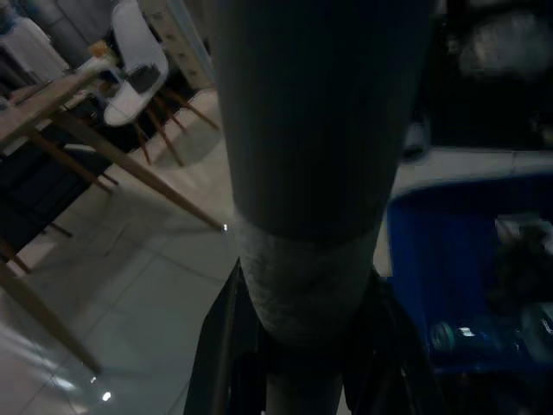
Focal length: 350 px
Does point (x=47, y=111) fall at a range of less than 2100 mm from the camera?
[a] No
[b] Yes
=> b
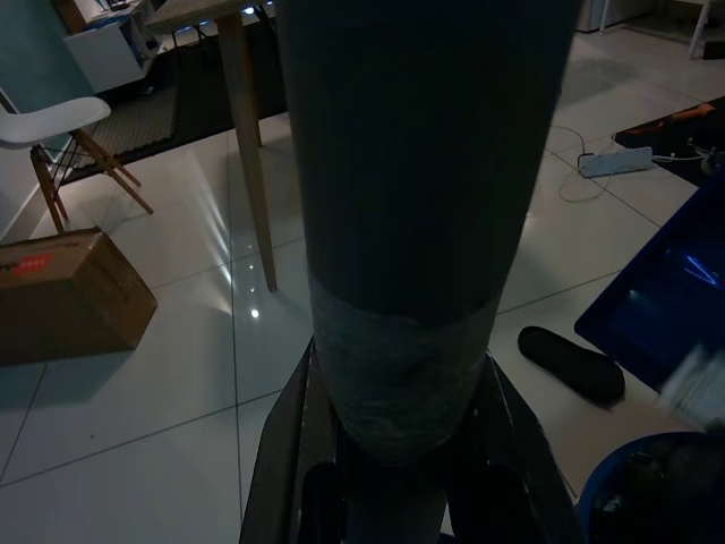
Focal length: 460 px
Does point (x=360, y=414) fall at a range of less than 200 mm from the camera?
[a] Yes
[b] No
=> a
